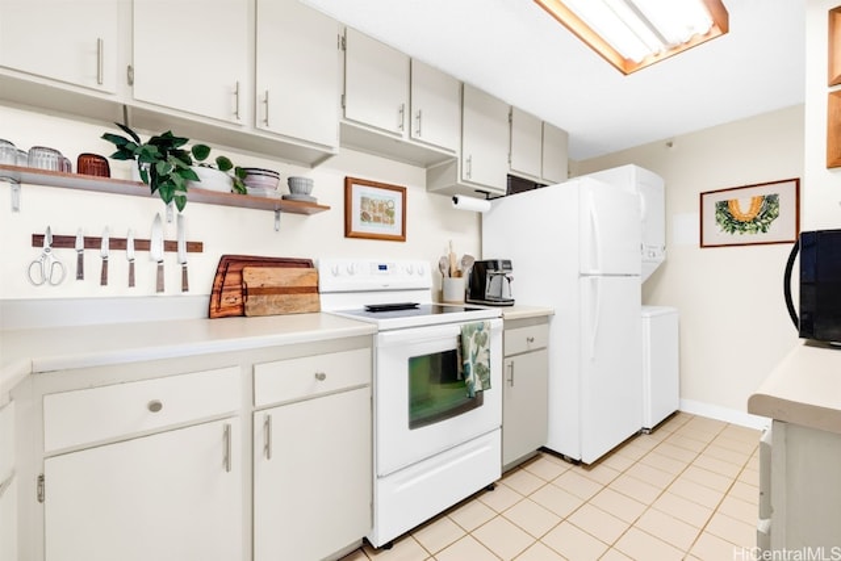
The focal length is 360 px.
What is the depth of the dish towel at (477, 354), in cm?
174.3
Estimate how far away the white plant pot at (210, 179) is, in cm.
152.8
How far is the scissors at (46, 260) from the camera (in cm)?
133.1
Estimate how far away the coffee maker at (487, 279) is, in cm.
228.3
